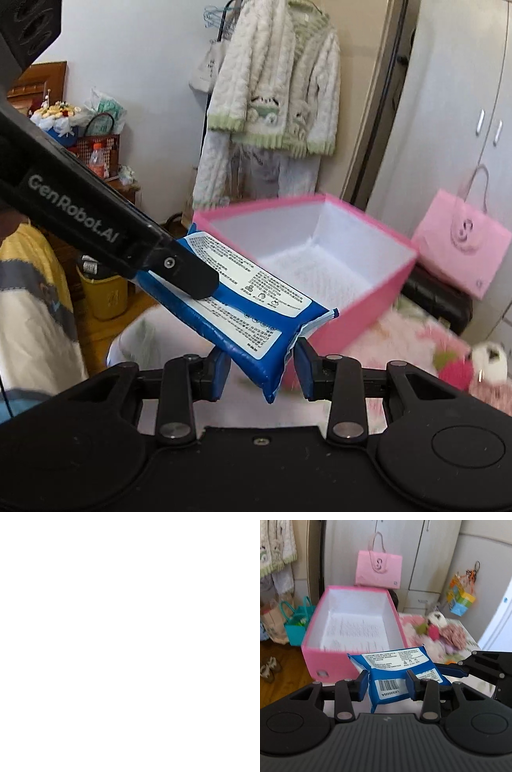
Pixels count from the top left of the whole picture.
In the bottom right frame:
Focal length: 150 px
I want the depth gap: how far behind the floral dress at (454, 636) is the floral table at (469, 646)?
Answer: 9.1 cm
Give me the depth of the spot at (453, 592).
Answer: 94.7 cm
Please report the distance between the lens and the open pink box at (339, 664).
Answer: 26.3 cm
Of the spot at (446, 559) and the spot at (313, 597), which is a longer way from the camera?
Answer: The spot at (313, 597)
